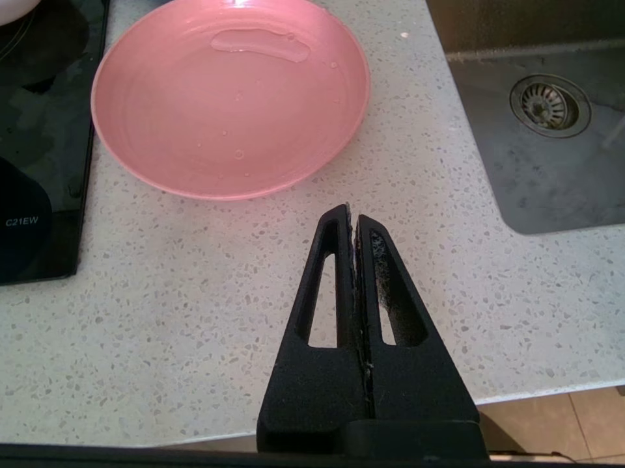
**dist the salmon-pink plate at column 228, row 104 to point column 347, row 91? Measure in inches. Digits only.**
3.8

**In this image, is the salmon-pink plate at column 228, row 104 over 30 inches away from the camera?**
no

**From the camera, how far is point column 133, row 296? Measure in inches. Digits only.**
10.6

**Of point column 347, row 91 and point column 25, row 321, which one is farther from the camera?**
point column 347, row 91

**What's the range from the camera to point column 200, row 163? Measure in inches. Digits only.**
12.2

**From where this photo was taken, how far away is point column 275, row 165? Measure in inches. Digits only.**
12.1

